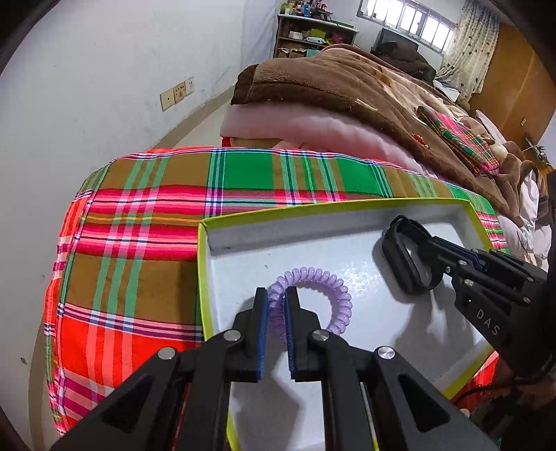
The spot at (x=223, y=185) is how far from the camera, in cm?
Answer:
Roughly 17.4 cm from the viewpoint.
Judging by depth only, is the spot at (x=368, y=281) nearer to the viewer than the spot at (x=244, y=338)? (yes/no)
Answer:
No
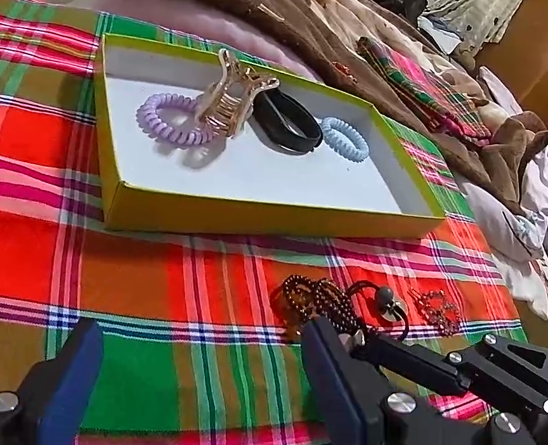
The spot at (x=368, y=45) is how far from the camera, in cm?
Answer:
Roughly 80.5 cm from the viewpoint.
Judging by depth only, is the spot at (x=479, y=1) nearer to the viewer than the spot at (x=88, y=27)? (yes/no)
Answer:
No
